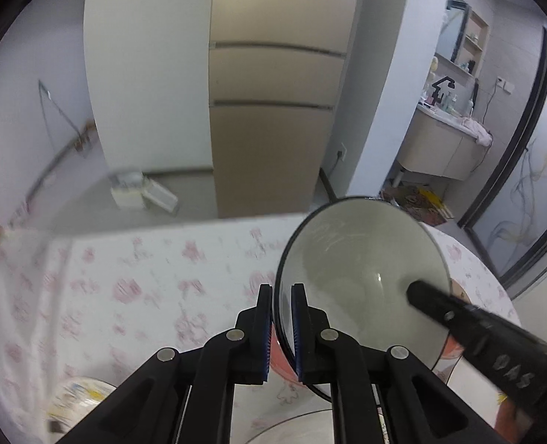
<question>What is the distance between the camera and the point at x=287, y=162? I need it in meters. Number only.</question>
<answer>1.038</answer>
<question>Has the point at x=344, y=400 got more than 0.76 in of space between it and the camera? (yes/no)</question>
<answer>Yes.</answer>
